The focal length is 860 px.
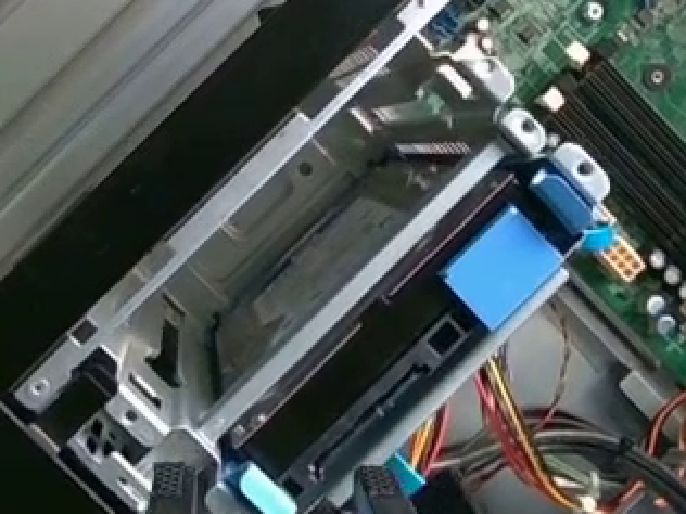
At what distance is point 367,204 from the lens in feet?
1.032

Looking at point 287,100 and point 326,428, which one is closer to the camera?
point 287,100

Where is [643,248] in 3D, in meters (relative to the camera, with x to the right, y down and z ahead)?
(0.123, -0.005, 0.378)

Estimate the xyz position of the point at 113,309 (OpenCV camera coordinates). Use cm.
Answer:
(-5.4, 1.2, 19.8)

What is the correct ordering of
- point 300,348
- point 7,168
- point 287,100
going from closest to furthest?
point 287,100 < point 300,348 < point 7,168

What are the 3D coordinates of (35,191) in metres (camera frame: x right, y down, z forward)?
(-0.131, -0.027, 0.352)

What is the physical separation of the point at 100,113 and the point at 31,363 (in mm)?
186

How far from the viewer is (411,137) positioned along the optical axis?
31.7 cm

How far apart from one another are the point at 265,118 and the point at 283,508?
9.5cm

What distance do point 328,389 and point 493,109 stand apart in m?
0.082

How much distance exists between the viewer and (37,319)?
0.189 metres

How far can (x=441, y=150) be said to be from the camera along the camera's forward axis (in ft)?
0.970

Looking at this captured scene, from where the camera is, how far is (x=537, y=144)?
220mm

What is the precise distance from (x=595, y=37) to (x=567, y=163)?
16.6cm

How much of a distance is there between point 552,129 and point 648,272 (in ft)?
0.243

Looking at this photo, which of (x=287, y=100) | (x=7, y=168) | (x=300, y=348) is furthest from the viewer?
(x=7, y=168)

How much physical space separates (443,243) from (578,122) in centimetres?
16.3

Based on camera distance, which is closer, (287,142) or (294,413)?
(287,142)

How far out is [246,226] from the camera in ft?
1.191

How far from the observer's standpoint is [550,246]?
225 mm

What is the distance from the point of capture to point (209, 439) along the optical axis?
0.718 feet

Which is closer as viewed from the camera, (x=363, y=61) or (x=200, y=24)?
(x=363, y=61)

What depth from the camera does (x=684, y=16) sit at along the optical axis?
1.216 feet
